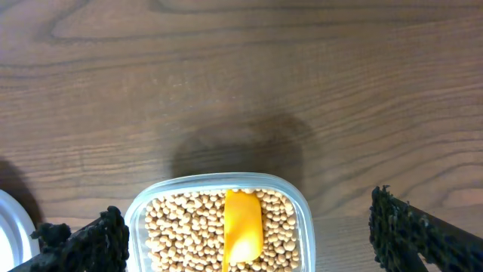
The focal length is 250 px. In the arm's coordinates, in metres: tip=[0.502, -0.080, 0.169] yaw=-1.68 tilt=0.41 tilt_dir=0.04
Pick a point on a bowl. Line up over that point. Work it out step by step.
Bowl: at (222, 180)
Going straight down, the gripper lands at: (248, 173)
Gap right in the picture ≈ -0.022 m
Gap up in the picture ≈ -0.006 m
Picture right, in the arm's axes = (cos(yaw), sin(yaw)) = (cos(-1.68), sin(-1.68)) = (-0.109, -0.994)
Picture up, in the arm's axes = (-sin(yaw), cos(yaw)) = (0.994, -0.109)
Move = gap right * picture right + gap up * picture up = -0.022 * (-0.109, -0.994) + (-0.006) * (0.994, -0.109) = (-0.004, 0.023) m
Goal = tip + move = (0.502, -0.080) + (-0.004, 0.023) = (0.498, -0.057) m
Distance to move = sqrt((-0.004)^2 + 0.023^2) = 0.023 m
Already lined up (within 0.02 m)? 0.023 >= 0.02, so no
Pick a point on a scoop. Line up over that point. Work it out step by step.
Scoop: at (244, 229)
Going straight down, the gripper lands at: (248, 173)
Gap right in the picture ≈ -0.003 m
Gap up in the picture ≈ -0.047 m
Picture right, in the arm's axes = (cos(yaw), sin(yaw)) = (cos(-1.68), sin(-1.68)) = (-0.109, -0.994)
Picture up, in the arm's axes = (-sin(yaw), cos(yaw)) = (0.994, -0.109)
Move = gap right * picture right + gap up * picture up = -0.003 * (-0.109, -0.994) + (-0.047) * (0.994, -0.109) = (-0.046, 0.008) m
Goal = tip + move = (0.502, -0.080) + (-0.046, 0.008) = (0.456, -0.072) m
Distance to move = sqrt((-0.046)^2 + 0.008^2) = 0.047 m
Already lined up (within 0.02 m)? 0.047 >= 0.02, so no
